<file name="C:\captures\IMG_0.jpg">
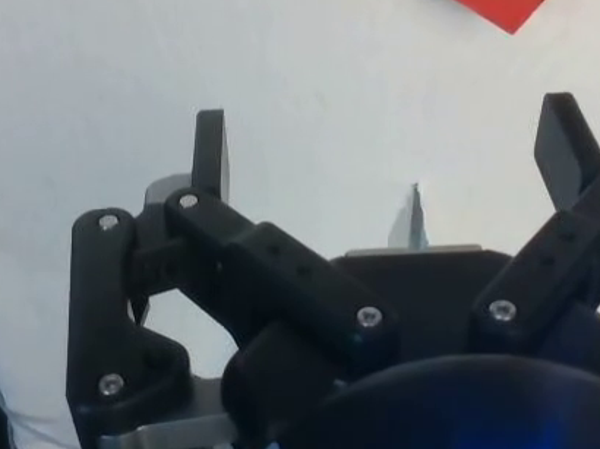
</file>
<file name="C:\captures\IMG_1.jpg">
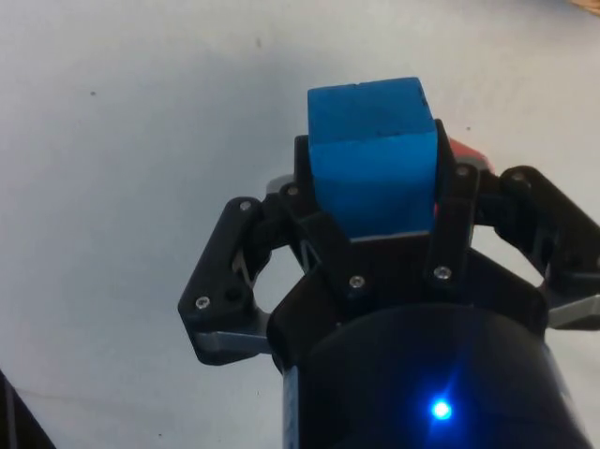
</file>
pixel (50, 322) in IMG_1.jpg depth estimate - 20.1 inches
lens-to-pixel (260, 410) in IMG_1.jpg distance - 24.2 inches
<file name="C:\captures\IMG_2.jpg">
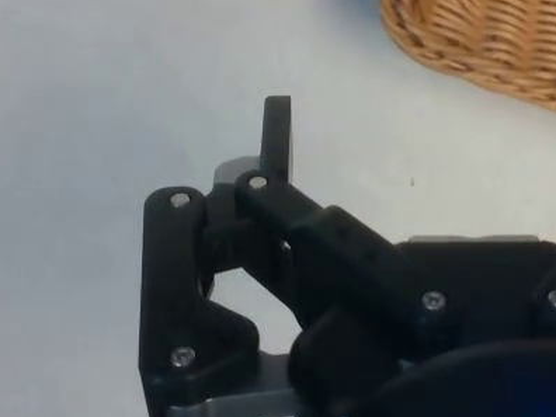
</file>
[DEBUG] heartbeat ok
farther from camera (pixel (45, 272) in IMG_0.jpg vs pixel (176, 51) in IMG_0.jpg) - pixel (45, 272) in IMG_0.jpg
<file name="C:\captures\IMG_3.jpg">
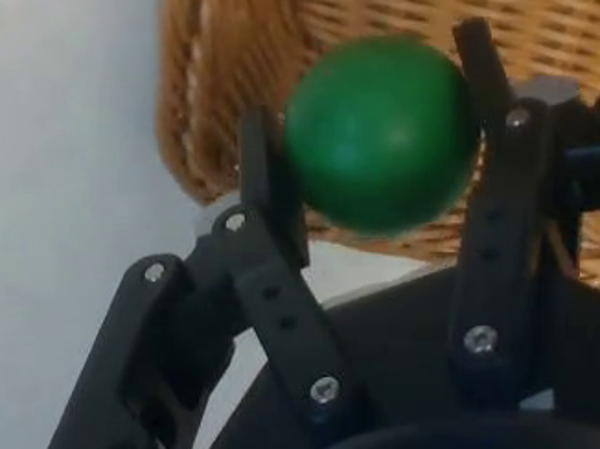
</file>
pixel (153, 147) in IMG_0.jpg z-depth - 25.6 inches
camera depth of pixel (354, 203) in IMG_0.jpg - 27.2 inches
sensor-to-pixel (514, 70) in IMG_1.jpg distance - 14.6 inches
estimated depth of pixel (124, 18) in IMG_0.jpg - 22.9 inches
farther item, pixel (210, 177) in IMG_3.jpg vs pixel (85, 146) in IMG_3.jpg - pixel (85, 146) in IMG_3.jpg
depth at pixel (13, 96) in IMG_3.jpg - 14.4 inches
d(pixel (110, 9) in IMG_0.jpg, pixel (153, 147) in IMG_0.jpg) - 4.4 inches
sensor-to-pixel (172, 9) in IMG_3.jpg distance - 11.1 inches
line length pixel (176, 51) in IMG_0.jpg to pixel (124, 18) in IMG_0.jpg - 1.6 inches
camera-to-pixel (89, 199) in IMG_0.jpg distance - 26.9 inches
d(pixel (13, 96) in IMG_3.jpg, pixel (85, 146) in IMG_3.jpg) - 1.1 inches
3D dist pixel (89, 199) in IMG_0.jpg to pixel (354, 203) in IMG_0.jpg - 8.1 inches
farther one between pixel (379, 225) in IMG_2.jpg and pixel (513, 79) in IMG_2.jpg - pixel (379, 225) in IMG_2.jpg
